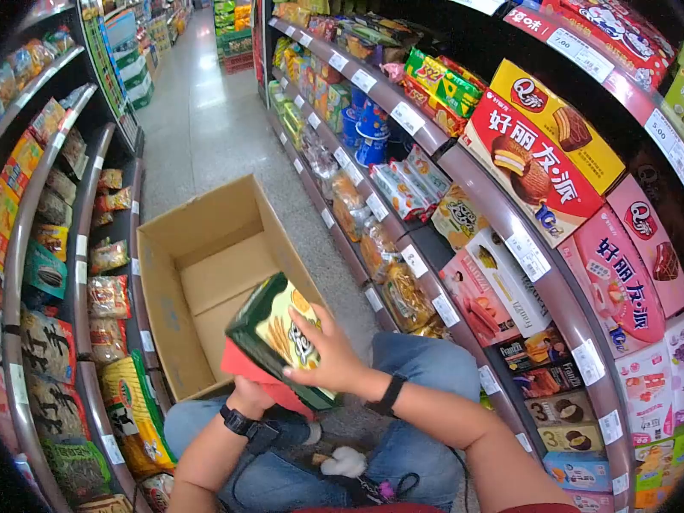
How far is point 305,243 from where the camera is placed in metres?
1.077

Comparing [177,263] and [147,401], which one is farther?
[177,263]

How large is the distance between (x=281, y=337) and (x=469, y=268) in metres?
0.386

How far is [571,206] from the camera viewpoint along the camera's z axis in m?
0.250

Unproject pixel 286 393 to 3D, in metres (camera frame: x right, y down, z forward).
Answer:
(-0.088, 0.215, 0.367)

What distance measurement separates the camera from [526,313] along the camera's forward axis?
1.201ft

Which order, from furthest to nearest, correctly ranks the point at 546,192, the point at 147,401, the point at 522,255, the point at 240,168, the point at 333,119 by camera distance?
the point at 240,168
the point at 333,119
the point at 147,401
the point at 522,255
the point at 546,192

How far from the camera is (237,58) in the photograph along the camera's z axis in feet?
5.096

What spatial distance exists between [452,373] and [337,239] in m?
0.774

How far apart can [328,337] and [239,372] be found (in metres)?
0.150

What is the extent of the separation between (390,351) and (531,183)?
56.6cm

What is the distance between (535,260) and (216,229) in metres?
0.943

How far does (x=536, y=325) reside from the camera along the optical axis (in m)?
0.353

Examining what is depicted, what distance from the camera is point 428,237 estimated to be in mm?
646

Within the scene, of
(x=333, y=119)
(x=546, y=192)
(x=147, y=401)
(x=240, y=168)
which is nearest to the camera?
(x=546, y=192)

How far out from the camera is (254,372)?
13.39 inches

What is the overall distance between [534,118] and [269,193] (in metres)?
1.142

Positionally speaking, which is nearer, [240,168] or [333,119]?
[333,119]

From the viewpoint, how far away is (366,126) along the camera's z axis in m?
0.642

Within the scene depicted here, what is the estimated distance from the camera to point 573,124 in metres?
0.197

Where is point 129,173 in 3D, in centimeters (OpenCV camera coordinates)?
(-110.6, -41.4, 97.6)

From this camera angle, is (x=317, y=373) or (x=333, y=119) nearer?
(x=317, y=373)

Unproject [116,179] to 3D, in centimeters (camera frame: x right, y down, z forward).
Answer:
(-123.9, -40.3, 98.9)
